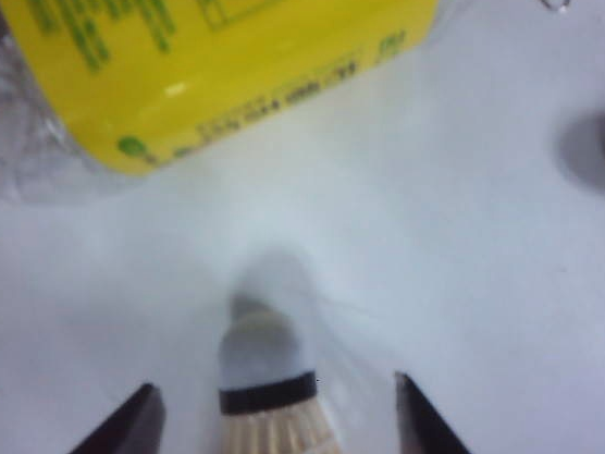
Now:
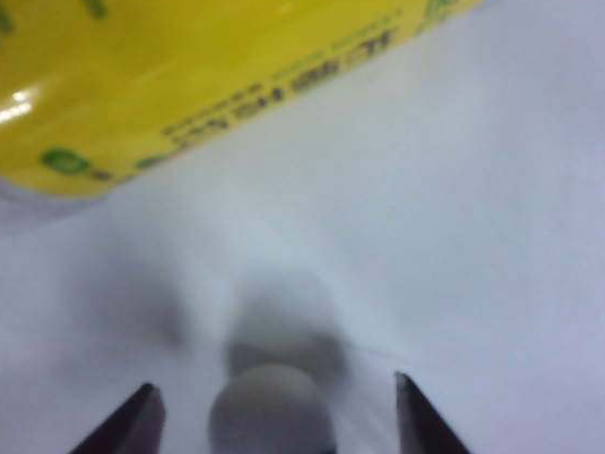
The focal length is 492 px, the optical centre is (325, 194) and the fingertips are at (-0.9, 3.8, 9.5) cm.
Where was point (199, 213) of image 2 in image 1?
[214, 195]
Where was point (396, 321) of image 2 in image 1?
[365, 284]
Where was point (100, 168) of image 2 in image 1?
[152, 153]
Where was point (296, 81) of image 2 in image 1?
[289, 95]
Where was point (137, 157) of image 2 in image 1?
[176, 147]
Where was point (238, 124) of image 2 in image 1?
[246, 126]
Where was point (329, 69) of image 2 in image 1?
[312, 88]
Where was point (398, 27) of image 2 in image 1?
[360, 60]
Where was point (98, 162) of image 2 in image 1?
[151, 149]
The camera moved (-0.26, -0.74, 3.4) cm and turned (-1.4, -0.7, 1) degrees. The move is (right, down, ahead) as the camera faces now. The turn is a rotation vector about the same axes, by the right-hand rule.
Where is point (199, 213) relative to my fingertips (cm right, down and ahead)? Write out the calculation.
In image 1: (214, 195)
Lens distortion: small
Without the rotation = (214, 195) rotated by (1.4, 0.7, -1) degrees = (220, 185)
Parallax in y = 185 - 213 = -28 px
Pixels from centre = 185 - 194 = -9 px
Depth = (focal length * move down - pixels from centre * move ahead) / parallax = (492 * (-0.74) - (-9) * 3.4) / (-28) = (-364.08 - (-30.6)) / (-28) = -333.48 / (-28) = 11.9 cm
Right of the camera = (x - centre x) * depth / focal length = (199 - 325) * 11.9 / 492 = -3.0 cm
Down from the camera = (y - centre y) * depth / focal length = (213 - 194) * 11.9 / 492 = 0.5 cm
Offset = (right, down, depth) - fingertips = (-3.0, 0.5, 11.9) - (-0.9, 3.8, 9.5) = (-2.1, -3.3, 2.4) cm
Would closing now pinch that exact spot? no
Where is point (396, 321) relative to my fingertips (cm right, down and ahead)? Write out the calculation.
In image 1: (365, 284)
Lens distortion: small
Without the rotation = (365, 284) rotated by (1.4, 0.7, -1) degrees = (372, 271)
Parallax in y = 271 - 321 = -50 px
Pixels from centre = 271 - 194 = 77 px
Depth = (focal length * move down - pixels from centre * move ahead) / parallax = (492 * (-0.74) - 77 * 3.4) / (-50) = (-364.08 - 261.8) / (-50) = -625.88 / (-50) = 12.5 cm
Right of the camera = (x - centre x) * depth / focal length = (396 - 325) * 12.5 / 492 = 1.8 cm
Down from the camera = (y - centre y) * depth / focal length = (321 - 194) * 12.5 / 492 = 3.2 cm
Offset = (right, down, depth) - fingertips = (1.8, 3.2, 12.5) - (-0.9, 3.8, 9.5) = (2.7, -0.6, 3.0) cm
Would closing now pinch that exact spot? no
